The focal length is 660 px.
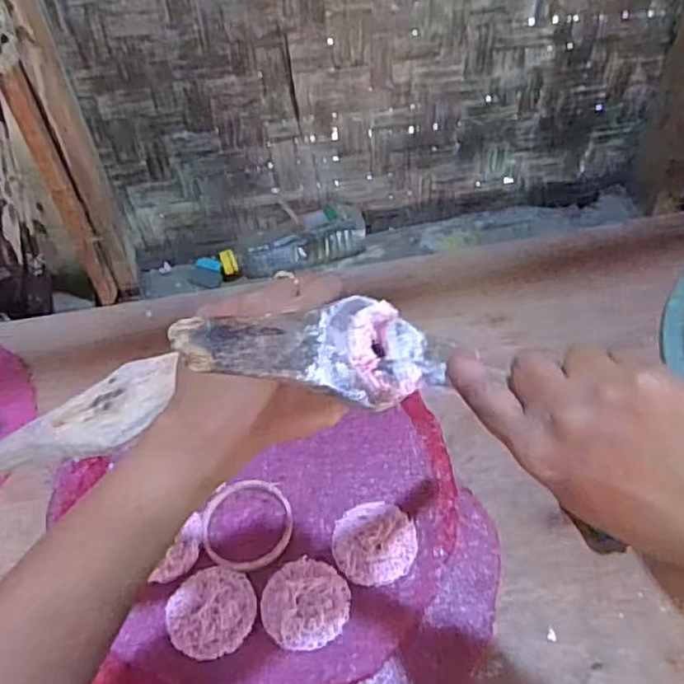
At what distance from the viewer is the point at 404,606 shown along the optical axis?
1.877ft

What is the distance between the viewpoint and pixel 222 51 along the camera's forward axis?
84.4 centimetres

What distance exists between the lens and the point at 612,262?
0.872 metres

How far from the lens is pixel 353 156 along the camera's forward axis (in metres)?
0.989

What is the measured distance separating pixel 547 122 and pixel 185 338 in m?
0.890

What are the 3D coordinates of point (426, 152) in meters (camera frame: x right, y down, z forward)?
(0.129, -0.288, 1.003)

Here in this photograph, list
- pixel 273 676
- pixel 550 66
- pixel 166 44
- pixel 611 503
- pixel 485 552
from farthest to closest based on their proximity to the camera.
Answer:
1. pixel 550 66
2. pixel 166 44
3. pixel 485 552
4. pixel 273 676
5. pixel 611 503

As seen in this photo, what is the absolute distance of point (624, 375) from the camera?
276 millimetres

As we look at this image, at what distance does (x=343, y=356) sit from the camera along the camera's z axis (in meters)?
0.353

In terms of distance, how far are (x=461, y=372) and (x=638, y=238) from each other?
0.677 meters

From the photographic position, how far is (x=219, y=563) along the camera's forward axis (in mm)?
606

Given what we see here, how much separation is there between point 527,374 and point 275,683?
0.373 meters

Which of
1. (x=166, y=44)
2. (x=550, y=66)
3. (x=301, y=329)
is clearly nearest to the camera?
(x=301, y=329)

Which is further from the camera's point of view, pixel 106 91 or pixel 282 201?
pixel 282 201

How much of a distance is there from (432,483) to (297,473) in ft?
0.445

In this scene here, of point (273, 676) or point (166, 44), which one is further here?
point (166, 44)

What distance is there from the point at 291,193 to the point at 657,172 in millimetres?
566

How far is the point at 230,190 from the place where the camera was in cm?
98.3

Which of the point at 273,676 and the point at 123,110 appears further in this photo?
the point at 123,110

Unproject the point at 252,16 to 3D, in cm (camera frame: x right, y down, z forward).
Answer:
(-11.1, -40.5, 81.7)

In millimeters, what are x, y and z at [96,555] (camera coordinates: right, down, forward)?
(-126, 110, 339)

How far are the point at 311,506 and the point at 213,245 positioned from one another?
1.762 feet

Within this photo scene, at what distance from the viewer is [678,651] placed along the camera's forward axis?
0.548m
